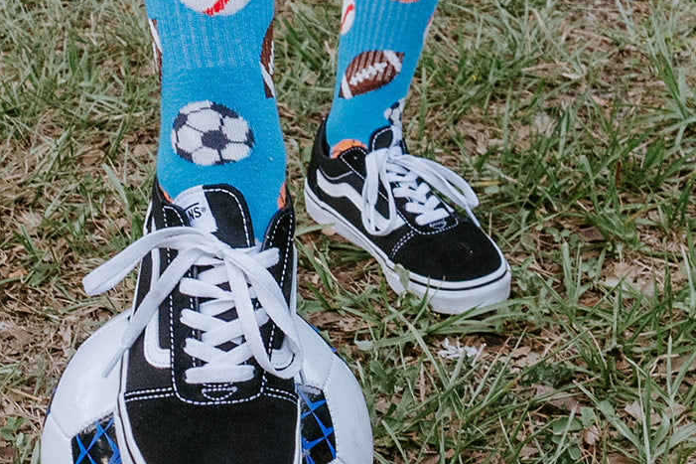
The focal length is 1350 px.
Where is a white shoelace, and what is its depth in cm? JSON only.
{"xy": [214, 300], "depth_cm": 82.8}
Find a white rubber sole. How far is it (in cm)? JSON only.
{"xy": [415, 282], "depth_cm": 111.1}
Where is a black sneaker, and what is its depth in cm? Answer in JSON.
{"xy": [208, 376], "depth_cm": 80.9}
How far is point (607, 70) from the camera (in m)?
1.432
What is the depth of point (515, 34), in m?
1.452
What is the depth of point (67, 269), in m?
1.145
